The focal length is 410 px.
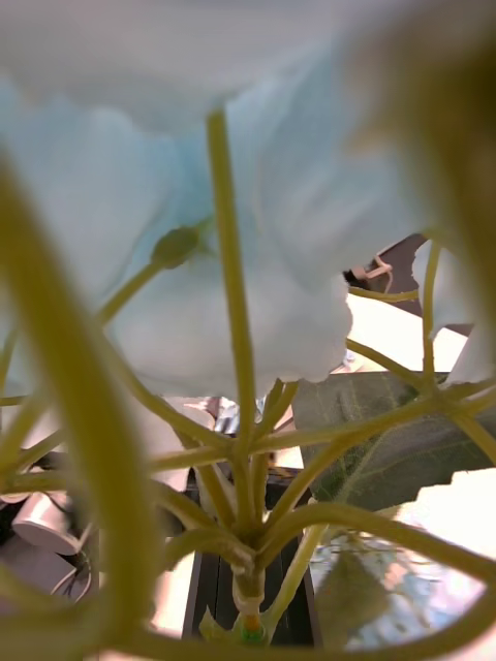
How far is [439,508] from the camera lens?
475 mm

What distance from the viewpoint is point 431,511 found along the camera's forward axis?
477 mm

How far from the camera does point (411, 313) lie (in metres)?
0.798
